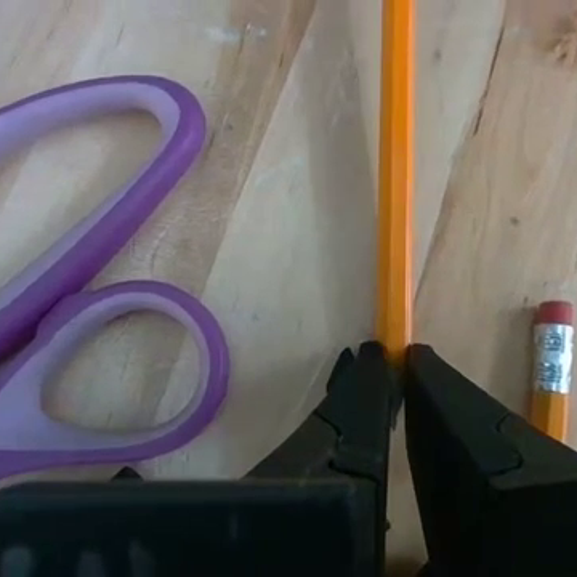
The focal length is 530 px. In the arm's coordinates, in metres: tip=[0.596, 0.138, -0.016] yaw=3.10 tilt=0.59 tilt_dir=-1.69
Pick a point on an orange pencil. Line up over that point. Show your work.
Orange pencil: pixel (398, 178)
Going straight down, the gripper lands at: (402, 375)
Gap right in the picture ≈ -0.002 m
Gap up in the picture ≈ 0.041 m
Picture right, in the arm's axes = (cos(yaw), sin(yaw)) = (cos(3.10), sin(3.10)) = (-0.999, 0.042)
Picture up, in the arm's axes = (-sin(yaw), cos(yaw)) = (-0.042, -0.999)
Move = gap right × picture right + gap up × picture up = -0.002 × (-0.999, 0.042) + 0.041 × (-0.042, -0.999) = (0.000, -0.041) m
Target = tip + move = (0.596, 0.138) + (0.000, -0.041) = (0.596, 0.097) m
Length of the move = √(0.000² + (-0.041)²) = 0.041 m
Lined up before moving (within 0.02 m)? 0.041 ≥ 0.02, so no
